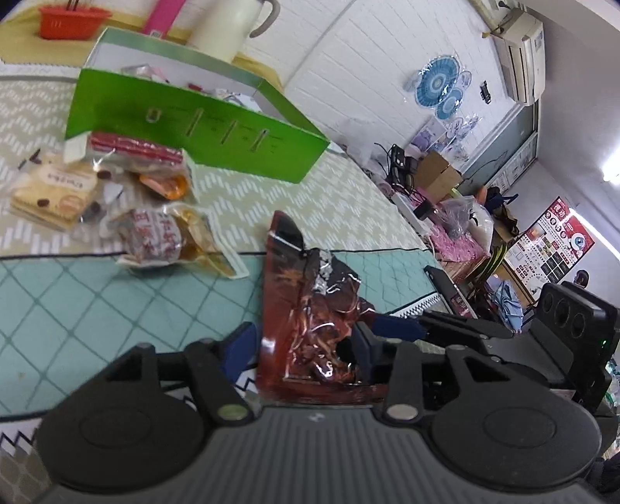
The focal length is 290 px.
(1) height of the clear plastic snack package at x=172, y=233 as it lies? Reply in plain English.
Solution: As it sits, the clear plastic snack package at x=172, y=233 is 31 millimetres tall.
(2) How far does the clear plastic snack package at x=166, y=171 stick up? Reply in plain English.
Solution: In this pose, the height of the clear plastic snack package at x=166, y=171 is 32 millimetres.
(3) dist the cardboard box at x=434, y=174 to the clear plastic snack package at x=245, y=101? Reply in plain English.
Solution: The cardboard box at x=434, y=174 and the clear plastic snack package at x=245, y=101 sit about 1460 millimetres from each other.
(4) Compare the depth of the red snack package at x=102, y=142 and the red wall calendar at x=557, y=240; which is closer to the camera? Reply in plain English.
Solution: The red snack package at x=102, y=142 and the red wall calendar at x=557, y=240 differ in depth, and the closer of them is the red snack package.
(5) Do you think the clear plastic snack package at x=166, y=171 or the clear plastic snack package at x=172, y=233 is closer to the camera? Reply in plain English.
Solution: Out of the clear plastic snack package at x=166, y=171 and the clear plastic snack package at x=172, y=233, closest to the camera is the clear plastic snack package at x=172, y=233.
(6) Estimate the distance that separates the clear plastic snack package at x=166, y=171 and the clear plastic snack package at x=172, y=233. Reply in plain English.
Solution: Going straight from the clear plastic snack package at x=166, y=171 to the clear plastic snack package at x=172, y=233 covers 65 millimetres.
